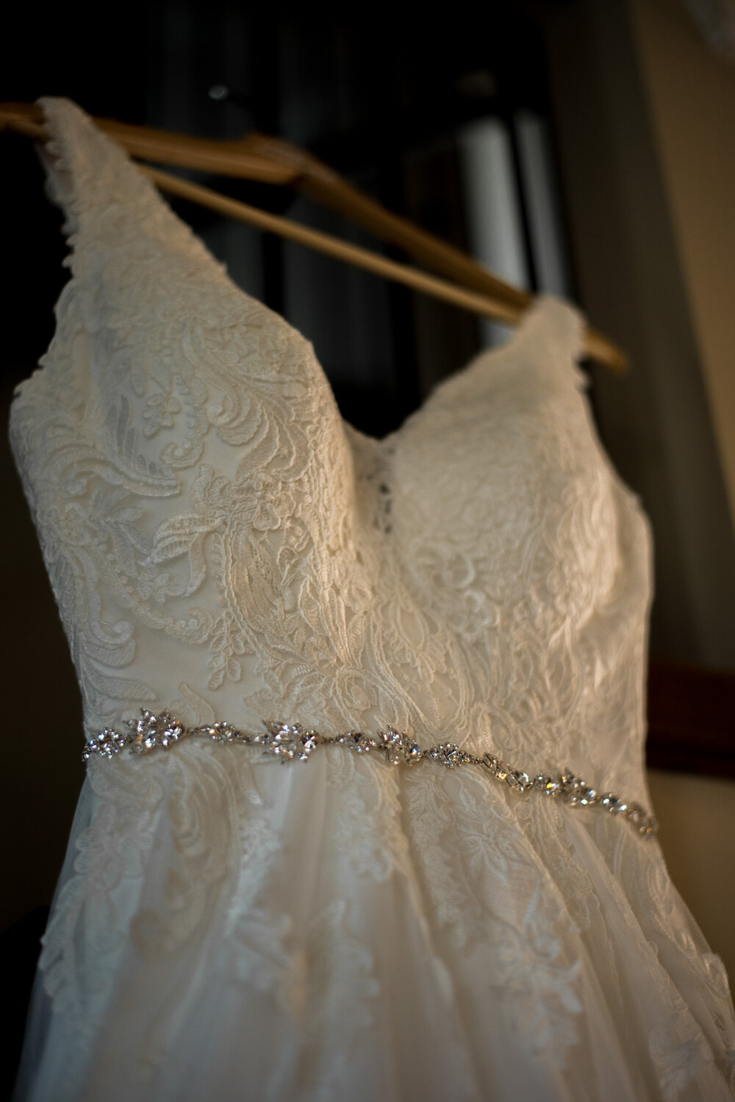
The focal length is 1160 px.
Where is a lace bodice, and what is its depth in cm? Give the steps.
Location: (320, 508)
Opposite edges: (51, 354), (639, 695)
Size in pixels = sqrt((639 - 51)^2 + (695 - 354)^2) = 680 px
Actual size ≈ 39.0 cm
Depth = focal length * actual size / size in pixels = 1160 * 39.0 / 680 = 66.5 cm
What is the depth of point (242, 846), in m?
0.56
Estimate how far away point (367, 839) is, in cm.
56.2
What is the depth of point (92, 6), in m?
0.94
